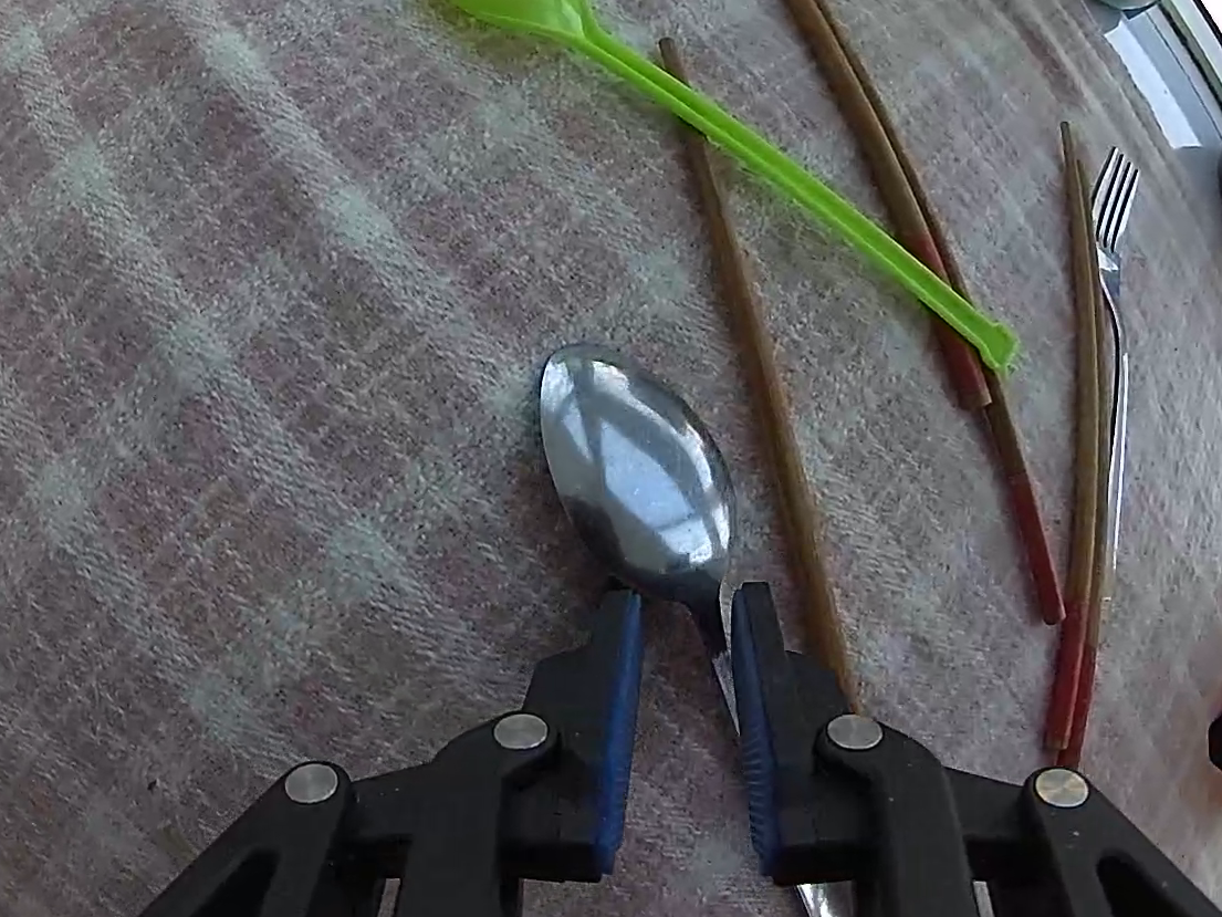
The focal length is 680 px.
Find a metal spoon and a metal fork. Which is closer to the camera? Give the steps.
Metal spoon: pixel (637, 471), depth: about 12.0 cm
Metal fork: pixel (1110, 207), depth: about 22.1 cm
Comparison: 12.0 < 22.1
Closer: metal spoon
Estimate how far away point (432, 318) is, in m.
0.118
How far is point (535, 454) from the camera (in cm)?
12.3
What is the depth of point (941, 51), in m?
0.192
